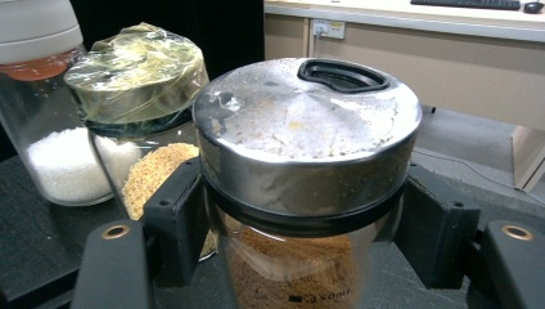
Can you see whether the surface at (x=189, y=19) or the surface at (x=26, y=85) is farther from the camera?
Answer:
surface at (x=189, y=19)
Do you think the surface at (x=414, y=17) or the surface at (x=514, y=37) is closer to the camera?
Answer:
surface at (x=514, y=37)
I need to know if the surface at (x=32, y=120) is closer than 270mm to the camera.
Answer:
yes
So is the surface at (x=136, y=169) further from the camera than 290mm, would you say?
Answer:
no
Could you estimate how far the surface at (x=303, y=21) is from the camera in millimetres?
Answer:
1535
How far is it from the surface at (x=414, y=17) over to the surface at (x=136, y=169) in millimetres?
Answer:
1452
